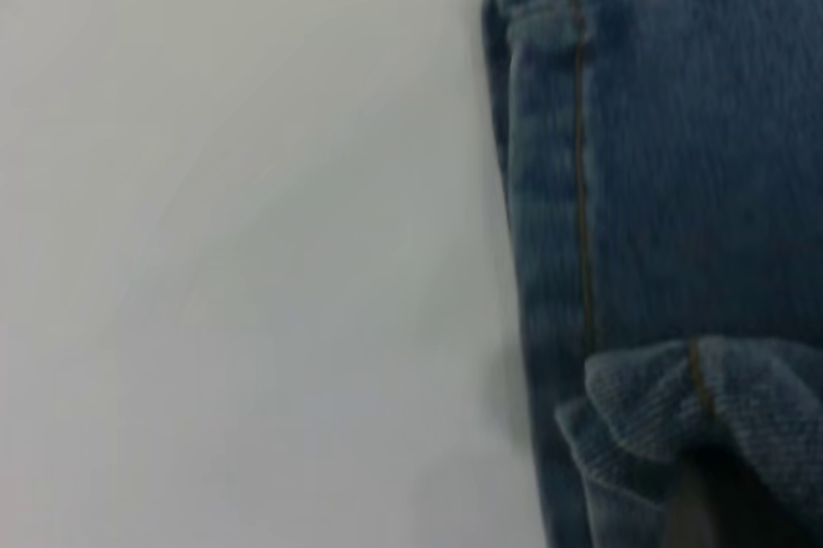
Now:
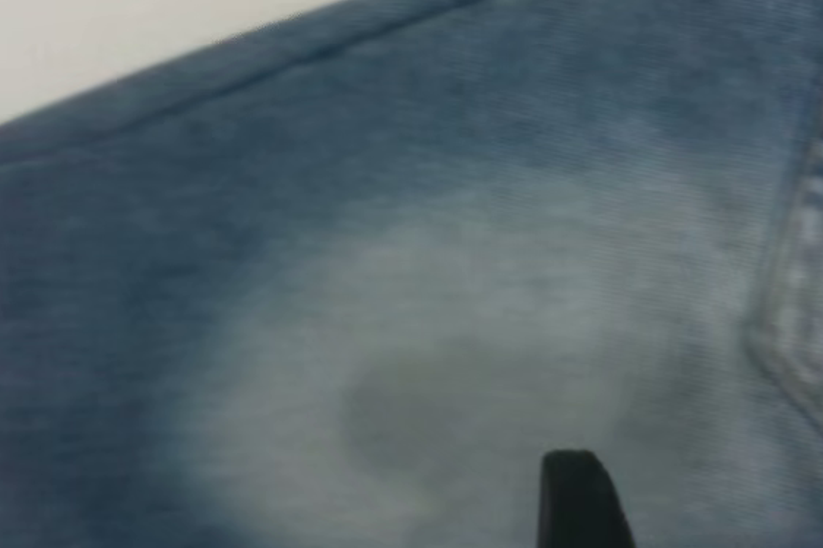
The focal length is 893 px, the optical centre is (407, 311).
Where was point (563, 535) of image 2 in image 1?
on the gripper
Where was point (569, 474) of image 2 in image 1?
on the gripper
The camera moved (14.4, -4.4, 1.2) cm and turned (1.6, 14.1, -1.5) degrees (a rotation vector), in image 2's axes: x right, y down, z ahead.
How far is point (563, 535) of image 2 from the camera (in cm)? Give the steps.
Same point in image 1: it moves with the camera, so can't triangulate
Estimated depth ≈ 10.1 cm
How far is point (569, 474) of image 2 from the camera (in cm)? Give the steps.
Same point in image 1: it moves with the camera, so can't triangulate
Estimated depth ≈ 11.7 cm
